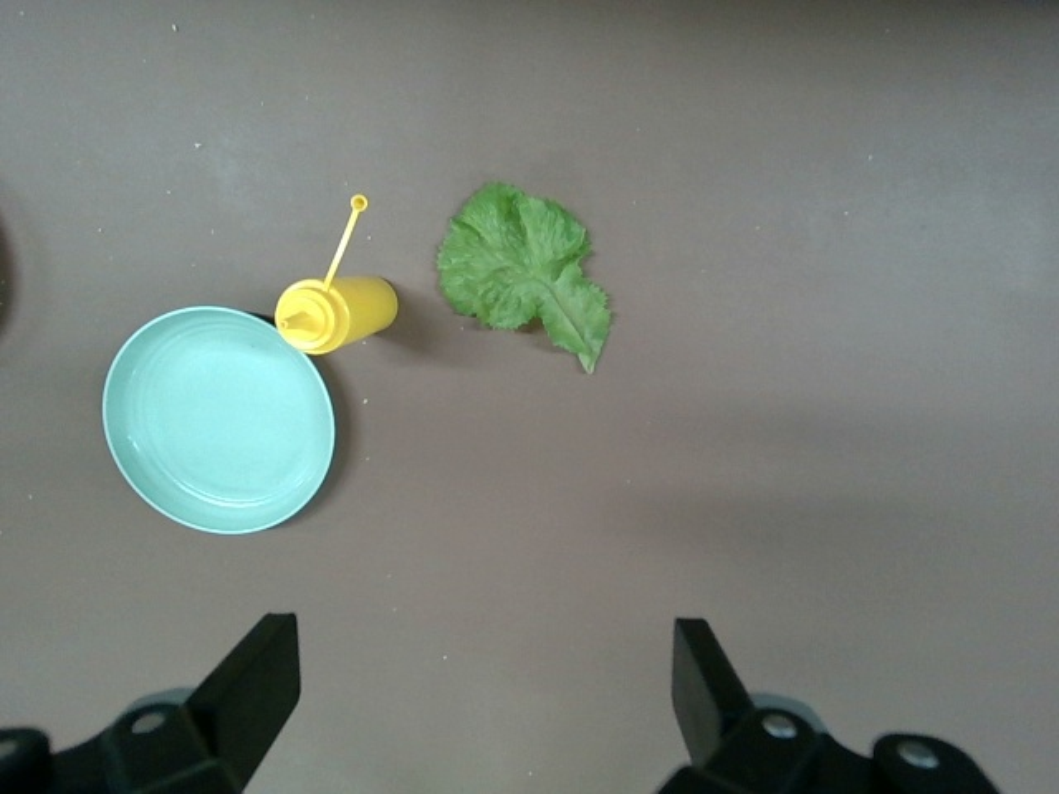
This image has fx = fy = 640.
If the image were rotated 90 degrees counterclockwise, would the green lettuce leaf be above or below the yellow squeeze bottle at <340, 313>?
above
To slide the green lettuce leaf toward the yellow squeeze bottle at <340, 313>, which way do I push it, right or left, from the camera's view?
left
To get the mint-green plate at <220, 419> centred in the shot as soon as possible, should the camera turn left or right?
left
